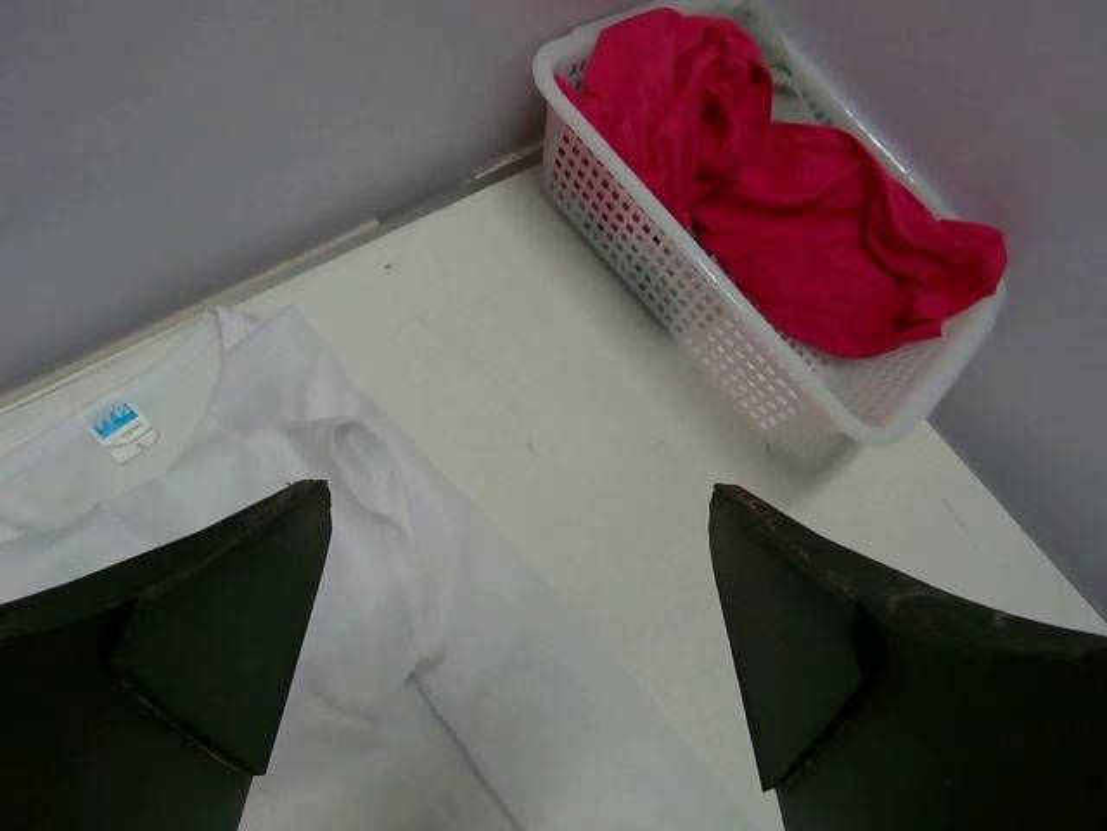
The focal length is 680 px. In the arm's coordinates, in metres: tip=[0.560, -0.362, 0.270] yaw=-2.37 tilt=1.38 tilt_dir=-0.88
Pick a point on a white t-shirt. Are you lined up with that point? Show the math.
White t-shirt: at (455, 702)
Going straight down, the gripper lands at: (356, 657)
Offset right in the image ≈ 0.055 m
Offset up in the image ≈ -0.019 m
Image right, in the arm's axes = (cos(yaw), sin(yaw)) = (cos(-2.37), sin(-2.37)) = (-0.717, -0.697)
Image up, in the arm's axes = (-sin(yaw), cos(yaw)) = (0.697, -0.717)
Move = offset right × image right + offset up × image up = 0.055 × (-0.717, -0.697) + (-0.019) × (0.697, -0.717) = (-0.053, -0.025) m
New position = tip + move = (0.560, -0.362) + (-0.053, -0.025) = (0.507, -0.387) m
Length of the move = √((-0.053)² + (-0.025)²) = 0.059 m
Lined up (within 0.02 m)? 0.059 ≥ 0.02, so no
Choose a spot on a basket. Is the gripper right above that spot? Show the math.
Basket: at (813, 402)
Going straight down, the gripper lands at: (356, 657)
Offset right in the image ≈ 0.241 m
Offset up in the image ≈ 0.149 m
Image right, in the arm's axes = (cos(yaw), sin(yaw)) = (cos(-2.37), sin(-2.37)) = (-0.717, -0.697)
Image up, in the arm's axes = (-sin(yaw), cos(yaw)) = (0.697, -0.717)
Move = offset right × image right + offset up × image up = 0.241 × (-0.717, -0.697) + 0.149 × (0.697, -0.717) = (-0.069, -0.275) m
New position = tip + move = (0.560, -0.362) + (-0.069, -0.275) = (0.491, -0.637) m
Length of the move = √((-0.069)² + (-0.275)²) = 0.284 m
Lined up (within 0.02 m)? 0.284 ≥ 0.02, so no
